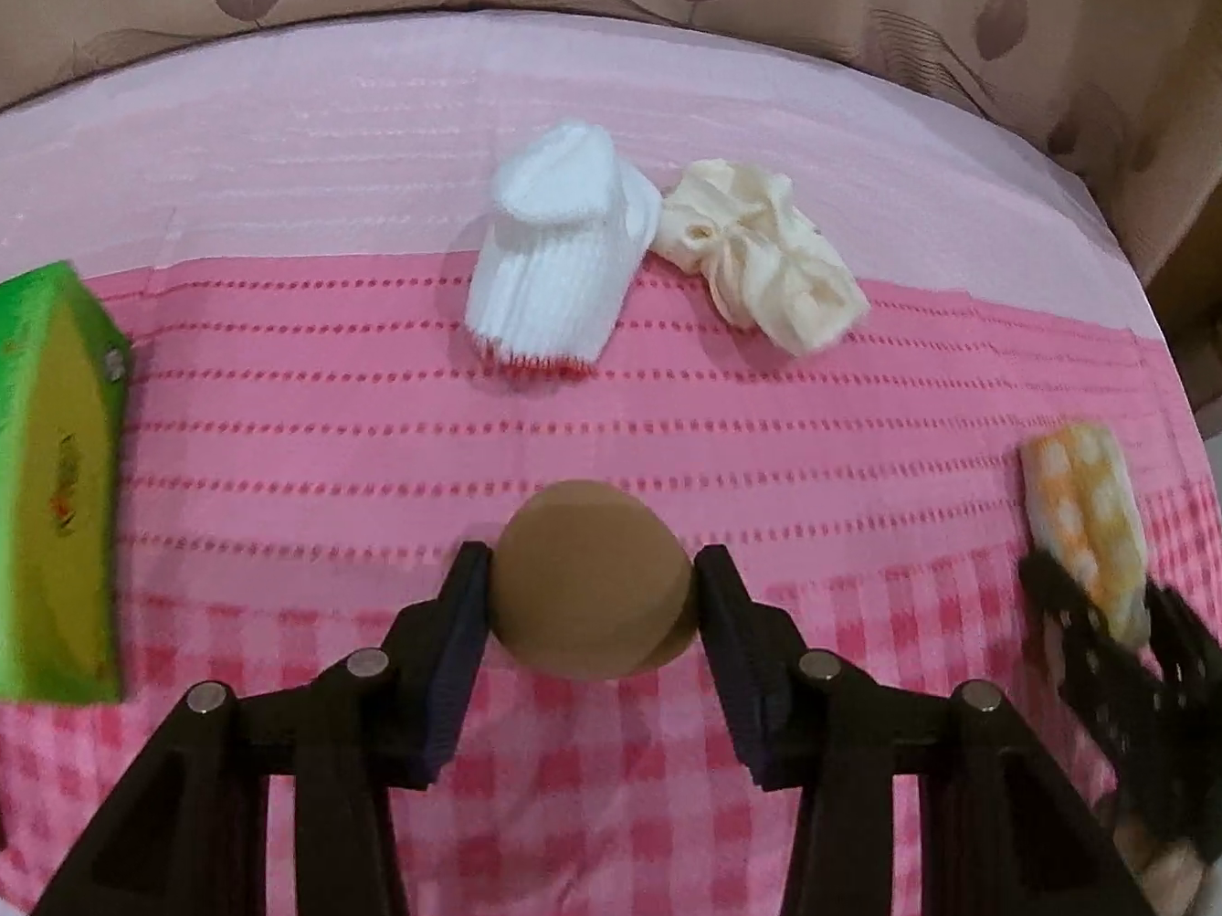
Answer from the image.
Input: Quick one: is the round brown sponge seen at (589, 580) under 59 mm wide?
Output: yes
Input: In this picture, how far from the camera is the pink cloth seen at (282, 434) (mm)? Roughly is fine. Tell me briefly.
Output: The depth of the pink cloth seen at (282, 434) is 168 mm.
